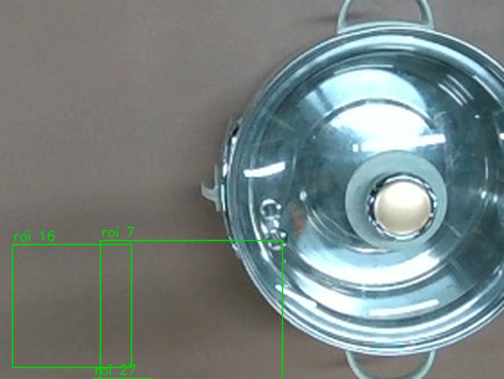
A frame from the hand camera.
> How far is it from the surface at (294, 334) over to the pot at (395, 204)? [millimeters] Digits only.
237
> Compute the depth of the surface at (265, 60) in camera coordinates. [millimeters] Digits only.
621
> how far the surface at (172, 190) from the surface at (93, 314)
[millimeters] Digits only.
138
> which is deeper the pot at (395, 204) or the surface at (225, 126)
surface at (225, 126)
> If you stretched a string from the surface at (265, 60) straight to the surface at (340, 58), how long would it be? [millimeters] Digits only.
87
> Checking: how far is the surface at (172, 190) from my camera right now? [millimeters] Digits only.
644
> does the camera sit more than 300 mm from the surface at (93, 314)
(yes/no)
yes
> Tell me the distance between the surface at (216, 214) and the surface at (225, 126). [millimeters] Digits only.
80
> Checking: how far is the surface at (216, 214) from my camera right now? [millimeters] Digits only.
645
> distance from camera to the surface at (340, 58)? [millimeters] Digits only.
559
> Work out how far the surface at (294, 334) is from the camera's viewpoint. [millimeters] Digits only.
656
